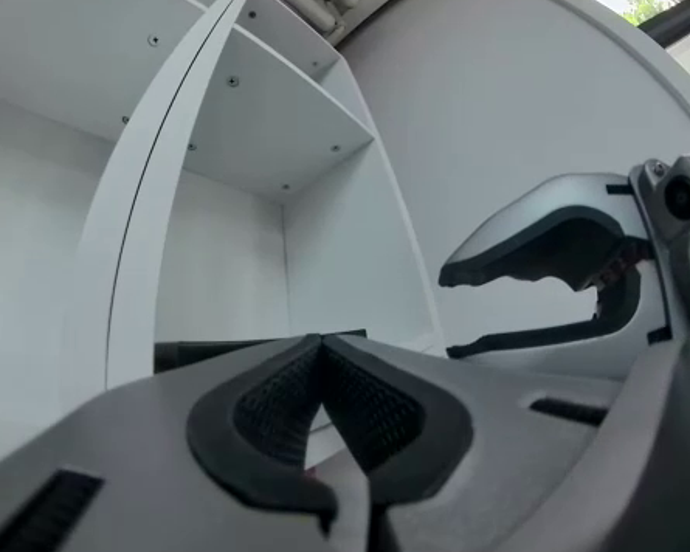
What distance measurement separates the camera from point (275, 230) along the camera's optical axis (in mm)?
426

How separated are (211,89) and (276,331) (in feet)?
1.190

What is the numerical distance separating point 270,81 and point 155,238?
0.816 ft

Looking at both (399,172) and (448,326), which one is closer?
(448,326)

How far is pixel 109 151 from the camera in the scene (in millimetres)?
202

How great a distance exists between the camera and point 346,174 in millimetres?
357

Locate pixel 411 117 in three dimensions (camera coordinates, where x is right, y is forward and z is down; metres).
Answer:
(0.239, 0.663, -0.524)

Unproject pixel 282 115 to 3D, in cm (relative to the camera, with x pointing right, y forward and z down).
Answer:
(-8.0, 25.4, -21.0)

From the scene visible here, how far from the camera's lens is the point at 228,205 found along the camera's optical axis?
1.164 feet

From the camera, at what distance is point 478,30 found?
486 mm

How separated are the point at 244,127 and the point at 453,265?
0.306 meters

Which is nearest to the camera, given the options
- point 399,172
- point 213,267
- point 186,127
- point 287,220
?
point 186,127

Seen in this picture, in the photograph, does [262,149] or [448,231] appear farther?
[448,231]

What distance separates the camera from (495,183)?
51.4 centimetres

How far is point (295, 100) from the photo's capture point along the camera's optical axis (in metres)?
0.236

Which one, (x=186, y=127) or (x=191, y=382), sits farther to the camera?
(x=186, y=127)

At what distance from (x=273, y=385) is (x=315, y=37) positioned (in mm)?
612

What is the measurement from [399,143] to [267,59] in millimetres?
618

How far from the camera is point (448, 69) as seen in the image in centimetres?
57.1

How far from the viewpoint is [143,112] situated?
6.9cm

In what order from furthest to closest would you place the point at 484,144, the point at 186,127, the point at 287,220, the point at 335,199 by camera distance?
the point at 484,144 > the point at 287,220 > the point at 335,199 > the point at 186,127

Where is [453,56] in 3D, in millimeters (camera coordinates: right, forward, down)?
(405, 556, -731)

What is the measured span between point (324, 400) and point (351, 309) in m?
0.218
